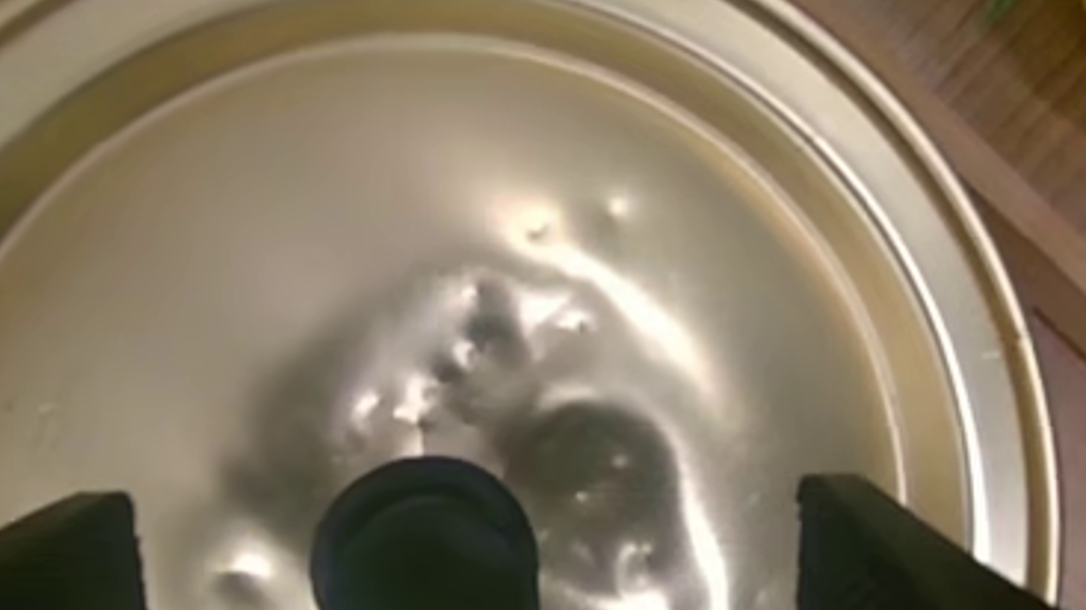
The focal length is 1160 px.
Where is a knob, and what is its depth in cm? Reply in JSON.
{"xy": [424, 587], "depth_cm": 11.9}
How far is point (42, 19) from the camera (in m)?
0.136
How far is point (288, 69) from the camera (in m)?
0.147
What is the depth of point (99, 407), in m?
0.142
